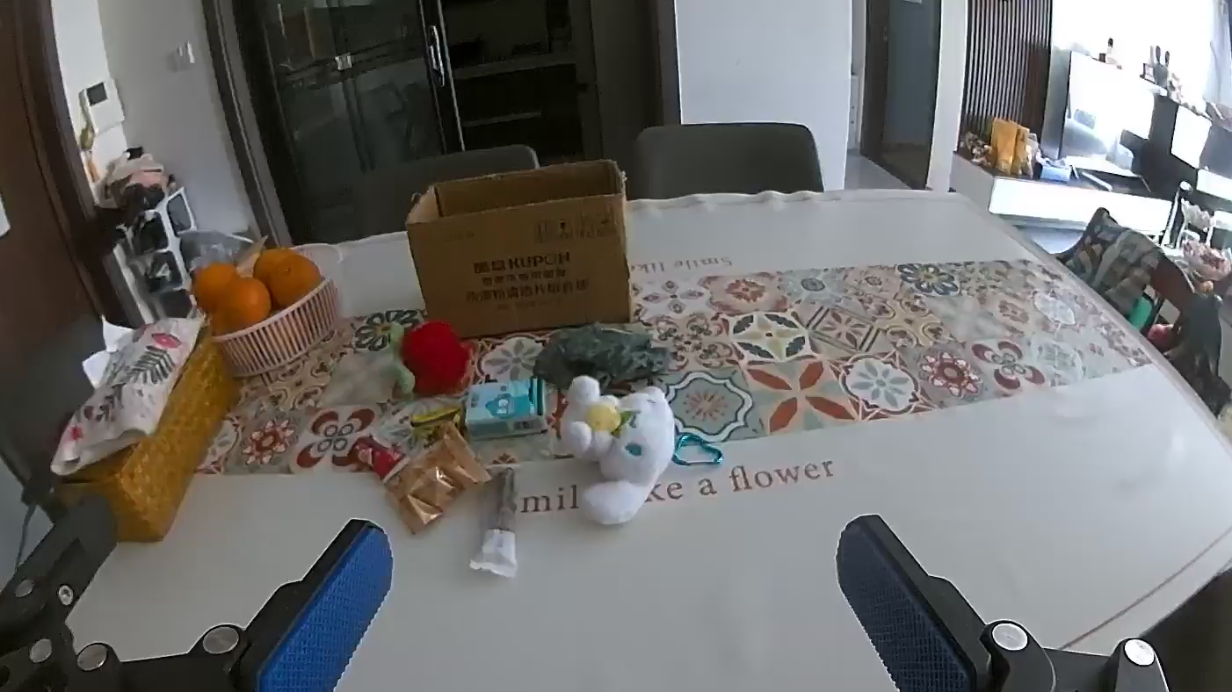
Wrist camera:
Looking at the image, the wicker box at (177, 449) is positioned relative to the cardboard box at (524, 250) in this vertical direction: down.
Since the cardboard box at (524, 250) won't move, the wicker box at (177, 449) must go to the right in the image to meet it.
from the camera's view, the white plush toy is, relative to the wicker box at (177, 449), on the right.
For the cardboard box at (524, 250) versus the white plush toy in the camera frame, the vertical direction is up.
